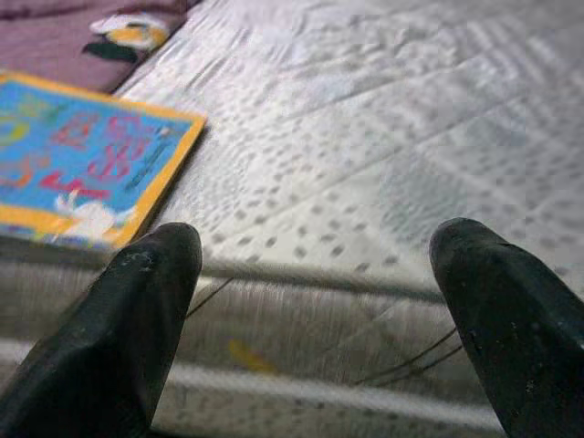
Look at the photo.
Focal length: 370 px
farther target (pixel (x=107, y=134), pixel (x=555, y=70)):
pixel (x=555, y=70)
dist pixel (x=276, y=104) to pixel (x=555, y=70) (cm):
34
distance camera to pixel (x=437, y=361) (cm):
21
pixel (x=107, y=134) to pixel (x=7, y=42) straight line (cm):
27
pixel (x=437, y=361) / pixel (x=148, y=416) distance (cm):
18
